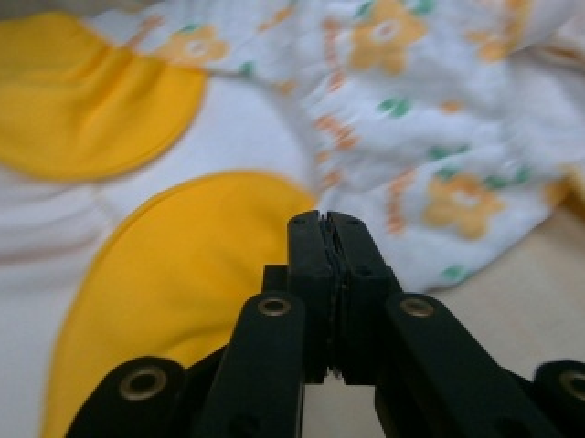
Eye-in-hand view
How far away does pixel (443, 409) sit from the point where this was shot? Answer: 51 mm
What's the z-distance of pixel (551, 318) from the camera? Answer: 139 mm
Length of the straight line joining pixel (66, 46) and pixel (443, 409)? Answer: 221 mm
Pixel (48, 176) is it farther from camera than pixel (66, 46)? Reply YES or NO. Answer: NO
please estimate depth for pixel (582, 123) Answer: 174 mm
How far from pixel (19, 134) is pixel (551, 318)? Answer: 224 mm
